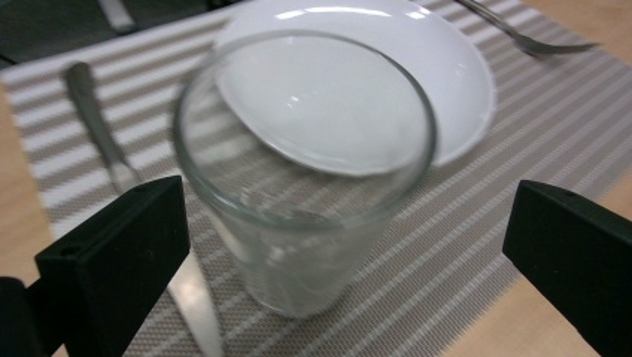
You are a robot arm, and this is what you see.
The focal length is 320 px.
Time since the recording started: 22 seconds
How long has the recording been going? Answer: 22 seconds
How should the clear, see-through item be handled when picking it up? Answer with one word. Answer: Gently
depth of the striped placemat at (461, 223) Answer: About 192 mm
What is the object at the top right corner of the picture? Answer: A metal fork
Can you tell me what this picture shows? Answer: A gripper's two black fingers are on either side of a clear glass on a striped placemat, with a white plate, a knife and a fork around it.
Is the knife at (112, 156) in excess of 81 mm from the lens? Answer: Yes
